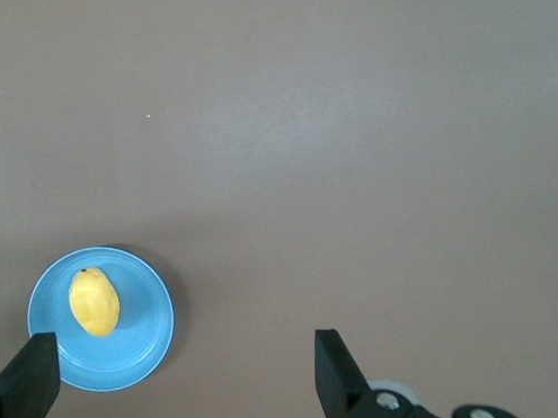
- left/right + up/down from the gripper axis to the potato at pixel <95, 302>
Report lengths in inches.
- Left 5.6 inches; down 5.7 inches
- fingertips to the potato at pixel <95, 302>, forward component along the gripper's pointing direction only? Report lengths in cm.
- About 38.5 centimetres
